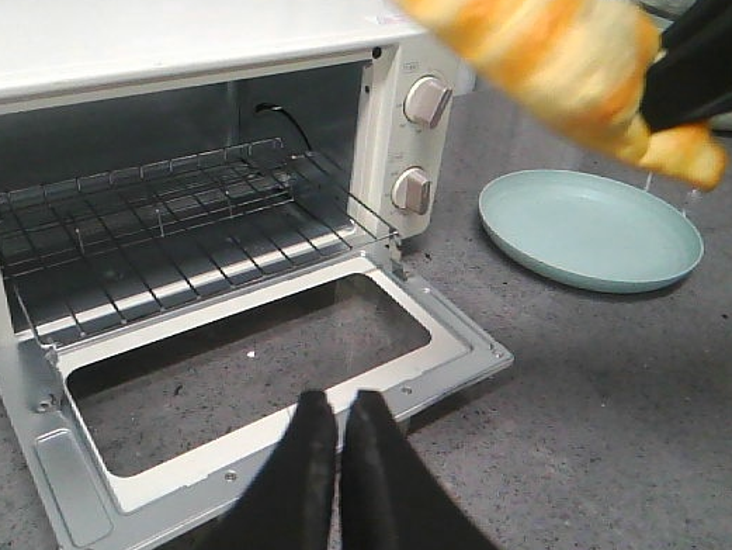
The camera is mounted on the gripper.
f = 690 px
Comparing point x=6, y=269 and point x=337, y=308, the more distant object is point x=337, y=308.
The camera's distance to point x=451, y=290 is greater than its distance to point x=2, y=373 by 17.9 cm.
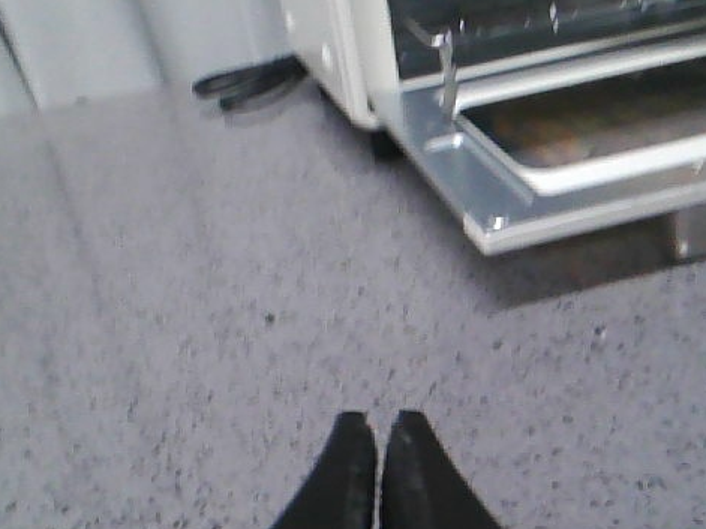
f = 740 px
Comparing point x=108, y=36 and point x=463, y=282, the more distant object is point x=108, y=36.
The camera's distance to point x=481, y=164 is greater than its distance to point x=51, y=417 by 3.7 cm.
